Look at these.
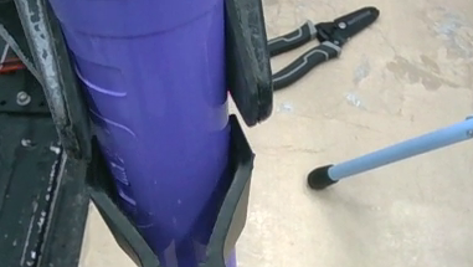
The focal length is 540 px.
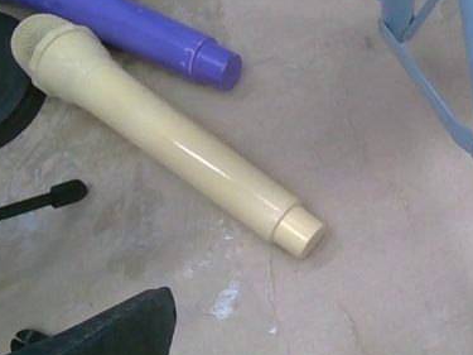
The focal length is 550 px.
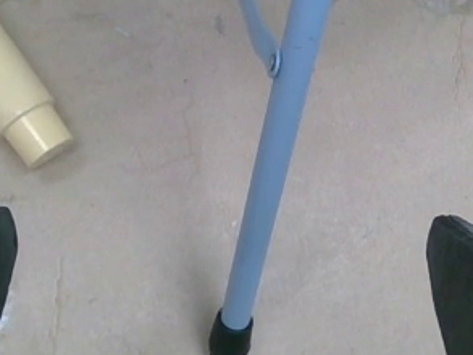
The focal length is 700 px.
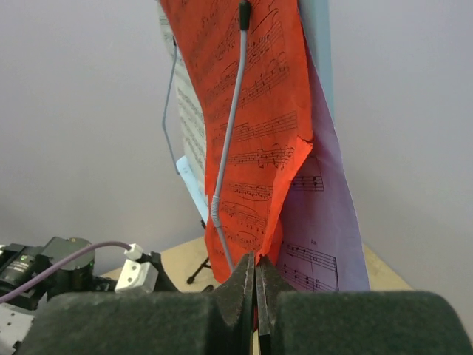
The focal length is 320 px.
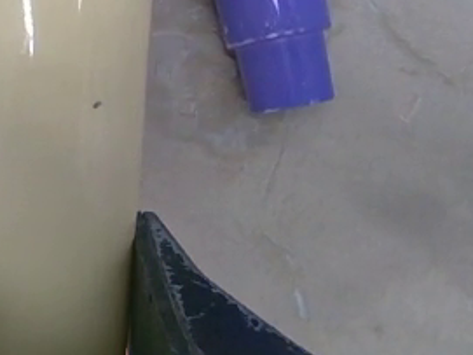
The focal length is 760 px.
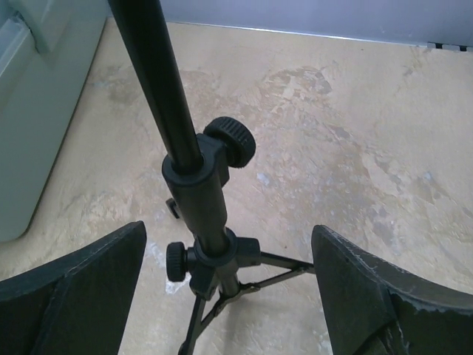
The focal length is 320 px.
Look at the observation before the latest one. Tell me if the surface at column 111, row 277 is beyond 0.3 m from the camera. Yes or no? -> no
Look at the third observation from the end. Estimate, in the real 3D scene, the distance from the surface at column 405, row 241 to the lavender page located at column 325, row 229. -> 0.679 m
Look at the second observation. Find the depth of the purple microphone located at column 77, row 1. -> 0.396 m
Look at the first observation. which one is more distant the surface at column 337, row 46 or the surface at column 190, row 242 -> the surface at column 337, row 46
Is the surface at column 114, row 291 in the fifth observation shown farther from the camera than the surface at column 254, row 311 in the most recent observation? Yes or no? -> no
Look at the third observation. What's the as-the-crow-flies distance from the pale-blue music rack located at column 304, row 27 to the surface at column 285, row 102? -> 0.029 m
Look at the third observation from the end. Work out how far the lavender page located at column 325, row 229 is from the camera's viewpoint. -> 0.139 m
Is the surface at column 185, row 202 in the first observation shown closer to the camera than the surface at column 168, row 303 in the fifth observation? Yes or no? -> no
